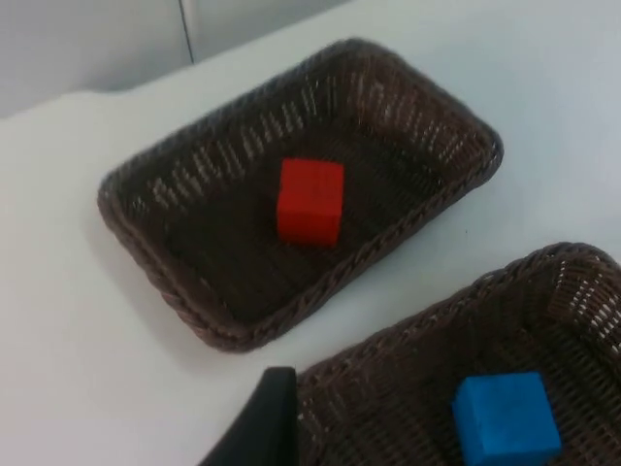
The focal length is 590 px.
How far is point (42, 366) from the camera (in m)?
0.455
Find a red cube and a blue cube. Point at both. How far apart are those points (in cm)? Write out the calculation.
Red cube: pixel (310, 201), depth ≈ 45.5 cm
Blue cube: pixel (505, 417), depth ≈ 37.4 cm
Gap in the image plane ≈ 18.6 cm
Depth gap = 45.5 - 37.4 = 8.1 cm
Distance = √(gap in the image plane² + depth gap²) = √(18.6² + 8.1²) = 20.3 cm
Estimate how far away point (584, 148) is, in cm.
57.9
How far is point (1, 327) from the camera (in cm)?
47.2
